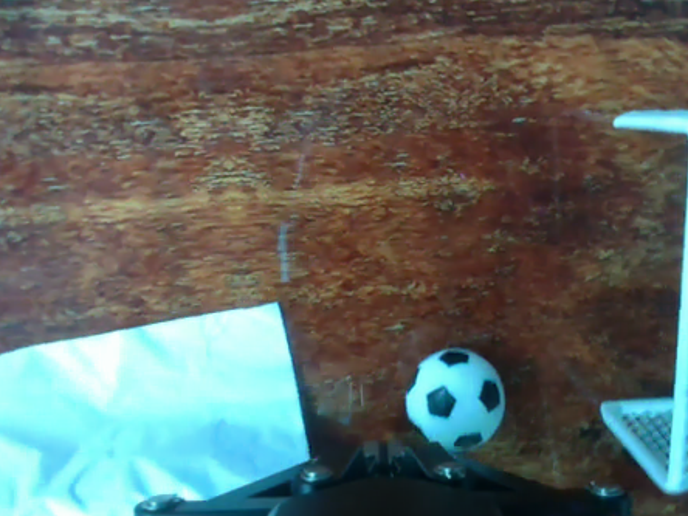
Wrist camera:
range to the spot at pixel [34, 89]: 0.247 metres
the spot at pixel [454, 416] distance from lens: 0.237 metres
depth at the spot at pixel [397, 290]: 0.261 metres
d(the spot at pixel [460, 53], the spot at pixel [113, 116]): 0.122 metres
